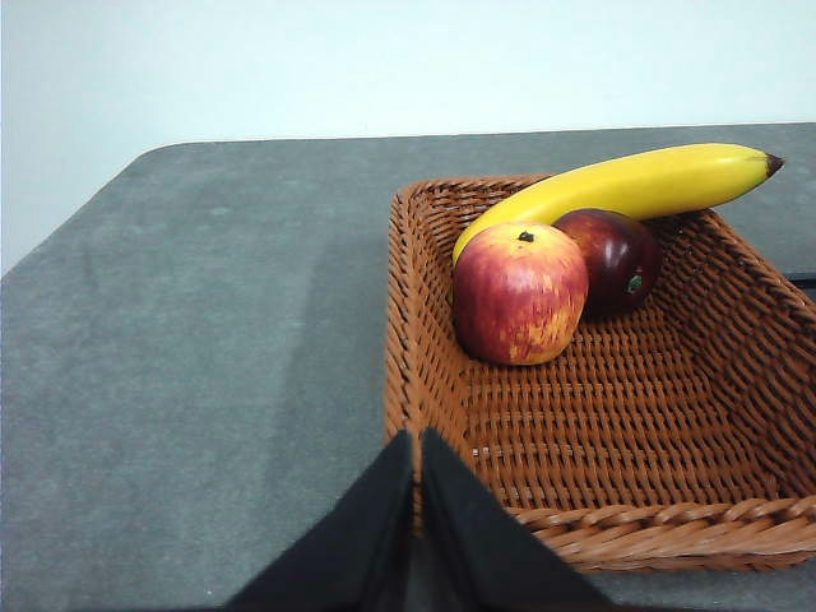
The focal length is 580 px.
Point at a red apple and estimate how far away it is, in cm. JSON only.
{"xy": [519, 274], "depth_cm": 27.8}
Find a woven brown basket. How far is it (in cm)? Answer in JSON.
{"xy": [655, 449], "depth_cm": 26.9}
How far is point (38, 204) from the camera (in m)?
0.71
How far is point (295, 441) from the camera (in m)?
0.29
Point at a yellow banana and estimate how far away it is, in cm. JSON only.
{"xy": [686, 177], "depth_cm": 33.5}
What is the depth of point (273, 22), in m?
0.64
